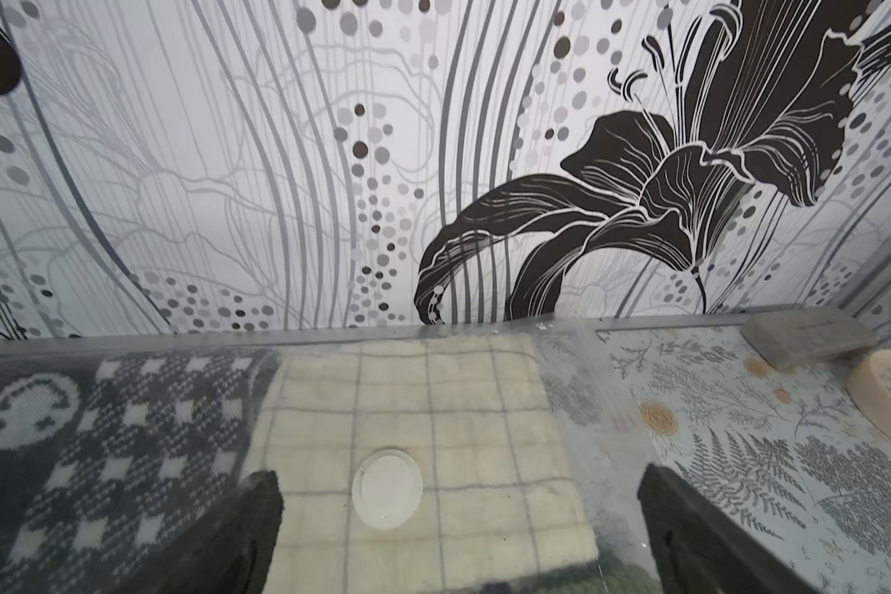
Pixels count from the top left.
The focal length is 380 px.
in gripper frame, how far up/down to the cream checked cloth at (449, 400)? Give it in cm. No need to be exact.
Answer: Down by 18 cm.
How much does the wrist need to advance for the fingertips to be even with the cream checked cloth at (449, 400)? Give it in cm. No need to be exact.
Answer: 21 cm.
